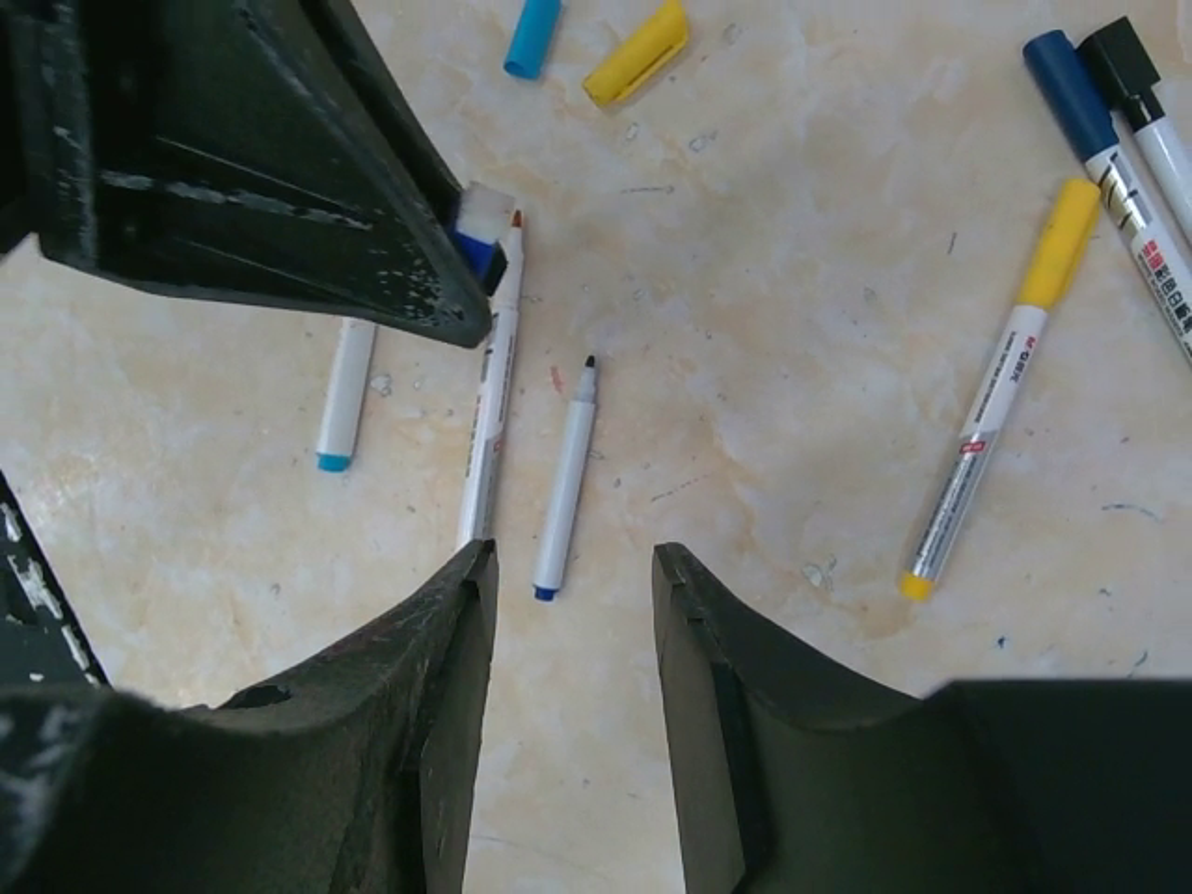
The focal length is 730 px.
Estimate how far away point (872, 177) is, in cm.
24.5
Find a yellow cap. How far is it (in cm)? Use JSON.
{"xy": [1073, 218], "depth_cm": 22.5}
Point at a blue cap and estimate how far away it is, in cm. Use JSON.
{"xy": [1077, 107], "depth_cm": 22.6}
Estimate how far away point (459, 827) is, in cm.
10.5
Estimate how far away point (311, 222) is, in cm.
14.9
